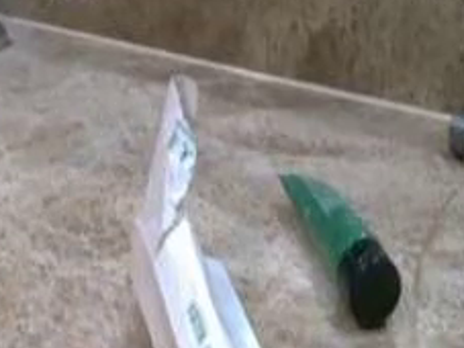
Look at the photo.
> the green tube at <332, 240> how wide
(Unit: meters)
0.021 m
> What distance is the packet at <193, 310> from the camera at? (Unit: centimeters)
22.7 cm
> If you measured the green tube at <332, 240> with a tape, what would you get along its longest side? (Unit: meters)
0.076 m
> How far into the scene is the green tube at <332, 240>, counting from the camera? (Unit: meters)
0.303 m
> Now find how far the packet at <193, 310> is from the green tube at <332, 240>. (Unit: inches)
3.9 in
